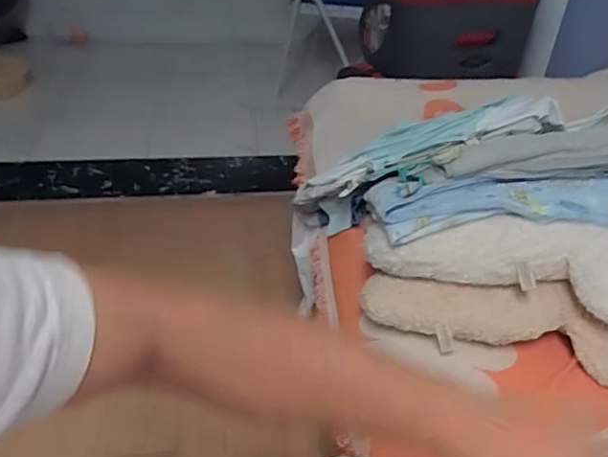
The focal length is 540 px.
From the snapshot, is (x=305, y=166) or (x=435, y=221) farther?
(x=305, y=166)

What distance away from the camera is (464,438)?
0.34 meters

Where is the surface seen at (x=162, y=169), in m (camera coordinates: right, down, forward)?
(-0.517, -0.216, 2.061)

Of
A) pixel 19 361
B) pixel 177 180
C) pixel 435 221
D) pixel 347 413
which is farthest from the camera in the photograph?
pixel 177 180

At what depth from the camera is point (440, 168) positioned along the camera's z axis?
792 millimetres

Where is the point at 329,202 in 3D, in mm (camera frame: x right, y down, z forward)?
(50, -48, 1027)

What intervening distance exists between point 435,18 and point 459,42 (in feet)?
0.31

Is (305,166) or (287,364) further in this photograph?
(305,166)

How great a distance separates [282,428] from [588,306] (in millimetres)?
683

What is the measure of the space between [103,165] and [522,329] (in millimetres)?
1767

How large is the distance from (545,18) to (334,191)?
2.079 ft

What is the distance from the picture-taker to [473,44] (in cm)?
114.0

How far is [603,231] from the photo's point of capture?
0.72 meters

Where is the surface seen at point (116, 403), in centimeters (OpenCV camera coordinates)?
(-38.2, 36.0, 112.6)

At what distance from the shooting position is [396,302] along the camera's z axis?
2.525 feet

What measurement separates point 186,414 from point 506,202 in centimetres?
78.6

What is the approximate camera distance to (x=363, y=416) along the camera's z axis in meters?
0.34

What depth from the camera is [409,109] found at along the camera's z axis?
3.414 feet

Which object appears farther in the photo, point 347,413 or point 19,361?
point 347,413

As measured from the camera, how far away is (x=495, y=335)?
0.73 m

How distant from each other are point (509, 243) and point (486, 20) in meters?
0.65

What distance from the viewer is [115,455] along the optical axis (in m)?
1.13

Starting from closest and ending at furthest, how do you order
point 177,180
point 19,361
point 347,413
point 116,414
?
point 19,361, point 347,413, point 116,414, point 177,180
